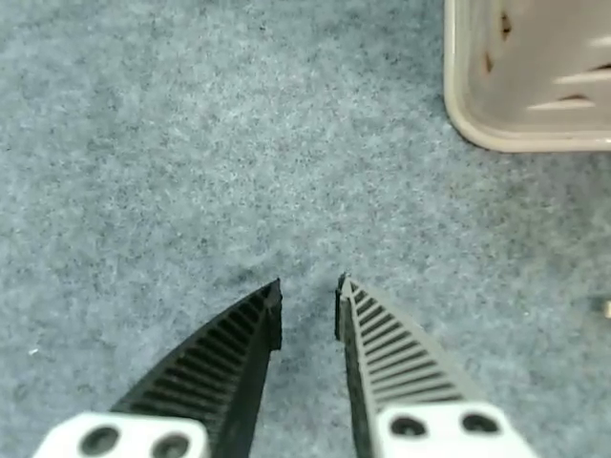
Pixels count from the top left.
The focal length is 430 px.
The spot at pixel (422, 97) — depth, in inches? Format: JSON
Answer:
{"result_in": 5.1}
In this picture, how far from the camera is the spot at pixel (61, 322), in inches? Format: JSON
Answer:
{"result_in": 5.7}
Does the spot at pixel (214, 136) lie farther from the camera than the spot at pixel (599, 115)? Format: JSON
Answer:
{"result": true}
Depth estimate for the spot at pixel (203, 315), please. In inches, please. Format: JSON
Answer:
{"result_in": 5.3}
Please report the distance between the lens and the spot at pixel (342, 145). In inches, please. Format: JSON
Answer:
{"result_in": 5.2}
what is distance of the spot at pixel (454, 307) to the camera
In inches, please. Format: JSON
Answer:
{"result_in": 4.8}
